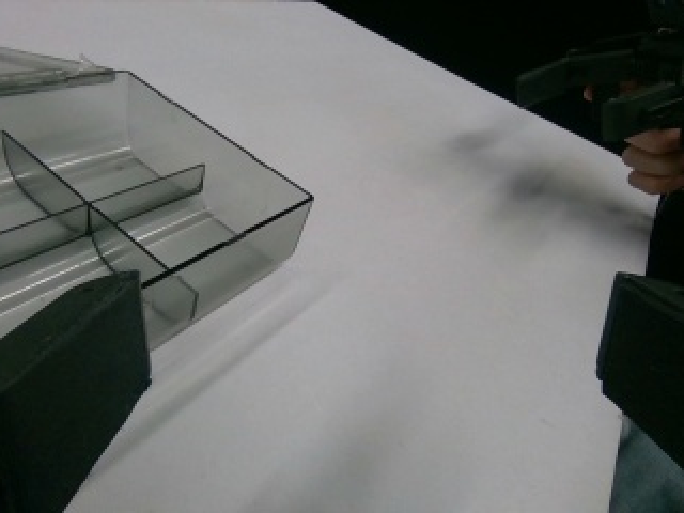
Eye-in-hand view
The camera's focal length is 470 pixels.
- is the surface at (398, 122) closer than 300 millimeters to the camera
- no
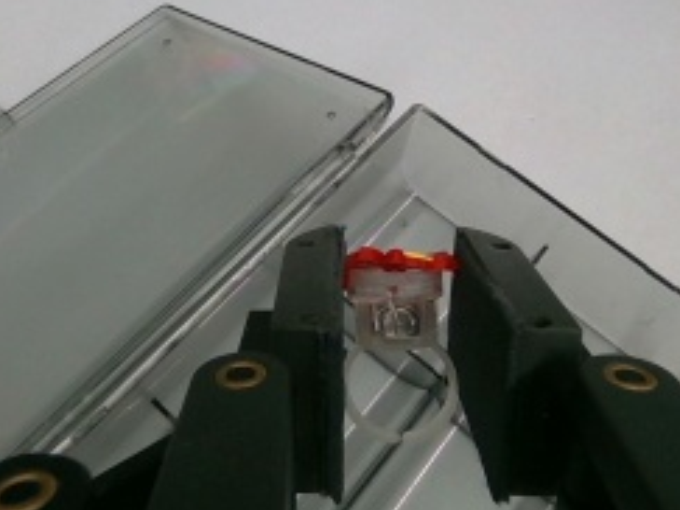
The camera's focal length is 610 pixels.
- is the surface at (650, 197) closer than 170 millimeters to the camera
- no
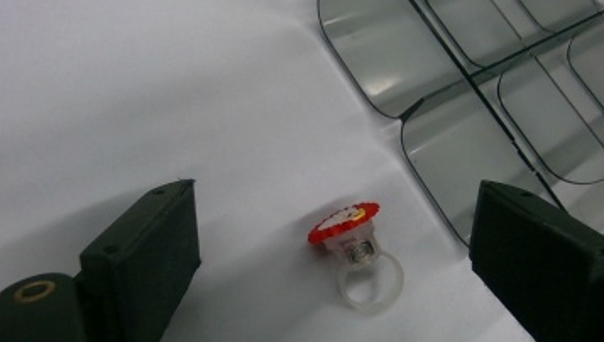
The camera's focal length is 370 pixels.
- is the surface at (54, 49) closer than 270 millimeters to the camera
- yes
